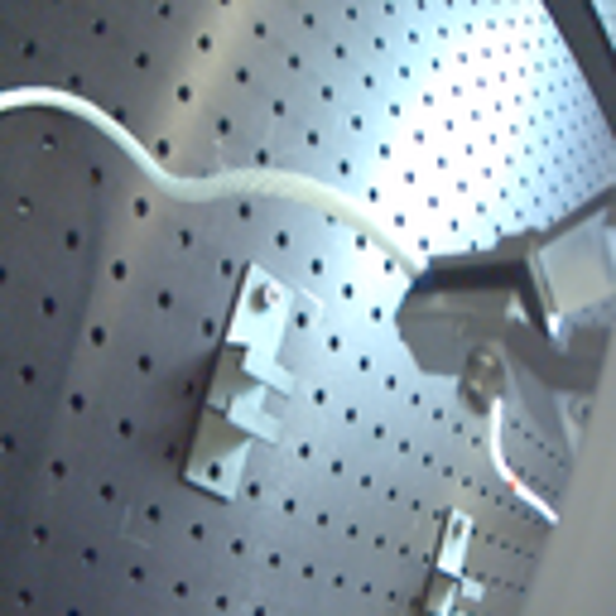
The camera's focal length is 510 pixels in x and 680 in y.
**How far into the scene is pixel (50, 522), counting from the camera?
(a) 19.5 cm
(b) 29.9 cm
(c) 45.7 cm
(d) 12.8 cm**
a

**am i right that pixel (425, 406) is further from camera than pixel (599, 60)
(a) Yes
(b) No**
b

**When you look at this picture and think about how far things are from the camera, which would you say is nearer, pixel (69, 339) or pixel (459, 156)?
(a) pixel (459, 156)
(b) pixel (69, 339)**
b

